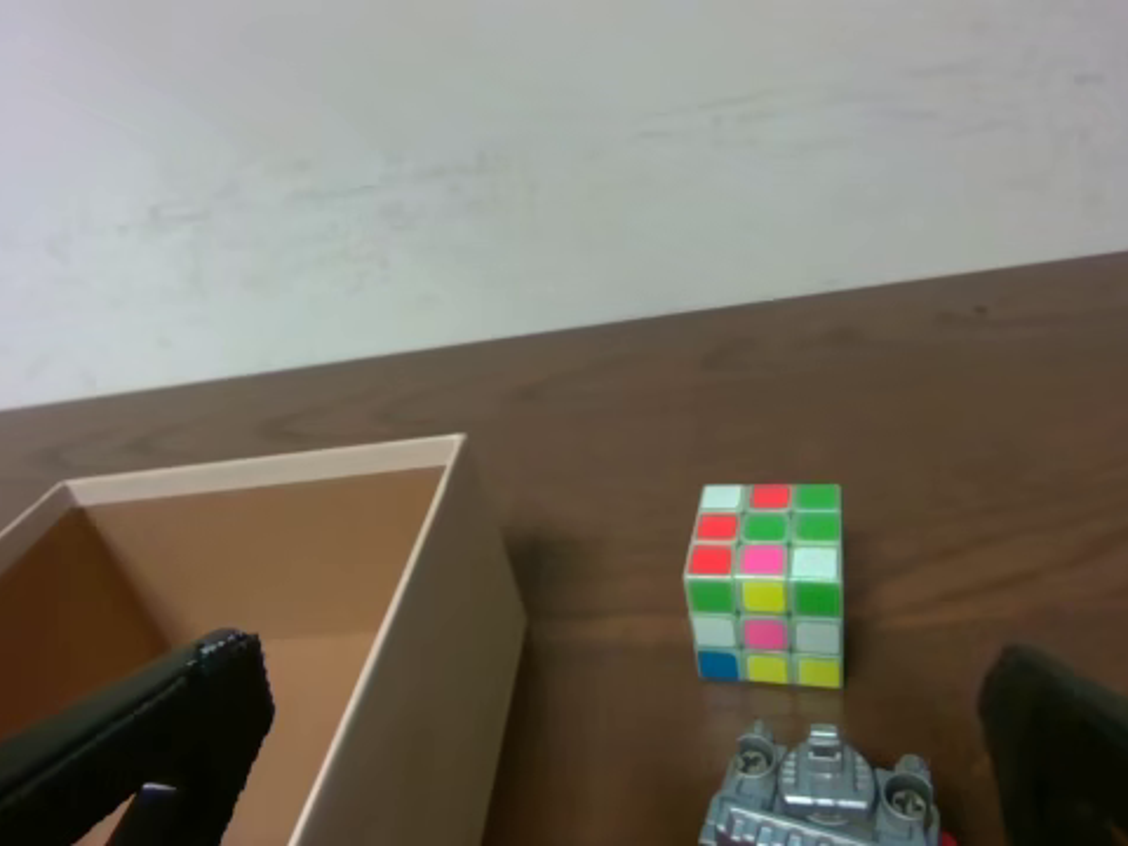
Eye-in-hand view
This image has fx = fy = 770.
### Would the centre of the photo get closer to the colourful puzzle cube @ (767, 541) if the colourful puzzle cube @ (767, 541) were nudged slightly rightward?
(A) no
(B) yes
(A)

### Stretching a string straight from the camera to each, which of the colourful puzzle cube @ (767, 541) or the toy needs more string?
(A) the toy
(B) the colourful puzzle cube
(B)

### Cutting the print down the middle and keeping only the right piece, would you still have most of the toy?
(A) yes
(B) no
(A)

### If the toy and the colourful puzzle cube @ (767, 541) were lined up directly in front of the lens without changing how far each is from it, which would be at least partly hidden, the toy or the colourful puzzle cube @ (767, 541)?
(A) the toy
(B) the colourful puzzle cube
(B)

